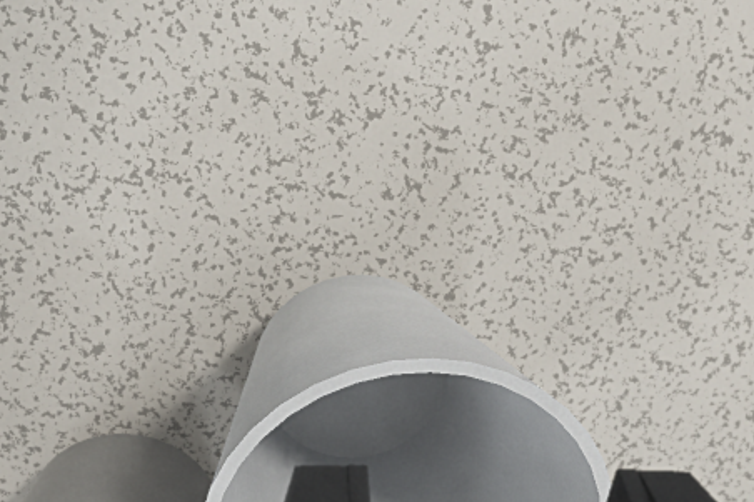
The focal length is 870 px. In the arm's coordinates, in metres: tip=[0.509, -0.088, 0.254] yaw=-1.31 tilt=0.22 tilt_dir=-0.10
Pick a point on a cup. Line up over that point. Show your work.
Cup: at (442, 486)
Going straight down, the gripper lands at: (334, 173)
Offset right in the image ≈ 0.032 m
Offset up in the image ≈ -0.085 m
Image right, in the arm's axes = (cos(yaw), sin(yaw)) = (cos(-1.31), sin(-1.31)) = (0.258, -0.966)
Image up, in the arm's axes = (-sin(yaw), cos(yaw)) = (0.966, 0.258)
Move = offset right × image right + offset up × image up = 0.032 × (0.258, -0.966) + (-0.085) × (0.966, 0.258) = (-0.074, -0.053) m
Target = tip + move = (0.509, -0.088) + (-0.074, -0.053) = (0.435, -0.141) m
Distance to move = √((-0.074)² + (-0.053)²) = 0.091 m
Lined up before the move (within 0.02 m)? 0.091 ≥ 0.02, so no
